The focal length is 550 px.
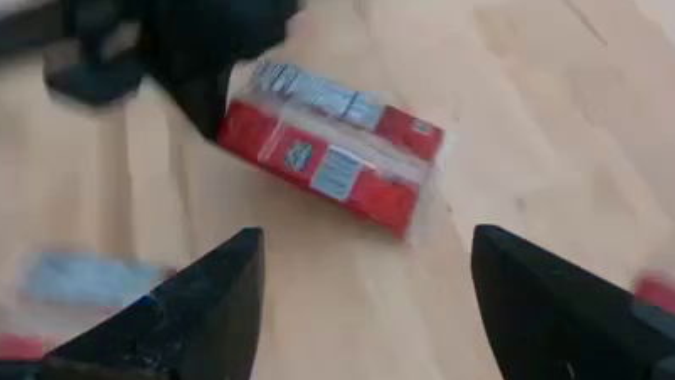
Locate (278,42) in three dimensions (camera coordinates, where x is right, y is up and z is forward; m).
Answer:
(-0.035, 0.087, 0.316)

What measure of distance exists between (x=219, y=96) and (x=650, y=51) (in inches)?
13.96

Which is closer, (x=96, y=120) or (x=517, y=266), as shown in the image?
(x=517, y=266)

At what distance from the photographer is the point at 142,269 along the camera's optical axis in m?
0.39

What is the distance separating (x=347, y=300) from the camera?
376mm

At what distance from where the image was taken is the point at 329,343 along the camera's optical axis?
1.190 ft

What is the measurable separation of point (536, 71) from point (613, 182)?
0.12m

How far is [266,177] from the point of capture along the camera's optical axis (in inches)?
17.04

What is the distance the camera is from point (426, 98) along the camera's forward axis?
1.494 feet

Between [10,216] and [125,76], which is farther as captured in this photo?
[10,216]

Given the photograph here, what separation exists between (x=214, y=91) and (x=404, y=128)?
0.13 m

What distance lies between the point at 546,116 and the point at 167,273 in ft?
1.02

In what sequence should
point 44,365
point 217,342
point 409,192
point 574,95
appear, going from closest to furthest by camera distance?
1. point 44,365
2. point 217,342
3. point 409,192
4. point 574,95

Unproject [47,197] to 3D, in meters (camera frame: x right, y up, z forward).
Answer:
(-0.244, -0.006, 0.446)

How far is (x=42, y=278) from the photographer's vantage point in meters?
0.39

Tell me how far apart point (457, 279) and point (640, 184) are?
151 millimetres

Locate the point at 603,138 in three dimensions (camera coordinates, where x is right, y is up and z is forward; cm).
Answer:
(20.0, 3.9, 41.8)

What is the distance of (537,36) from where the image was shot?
0.48 meters

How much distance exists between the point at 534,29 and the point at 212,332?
0.48 metres

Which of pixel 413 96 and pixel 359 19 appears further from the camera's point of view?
pixel 359 19

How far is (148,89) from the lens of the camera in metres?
0.50

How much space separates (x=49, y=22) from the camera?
1.778 ft

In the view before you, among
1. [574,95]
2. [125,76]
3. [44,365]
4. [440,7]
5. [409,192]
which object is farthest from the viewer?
[440,7]
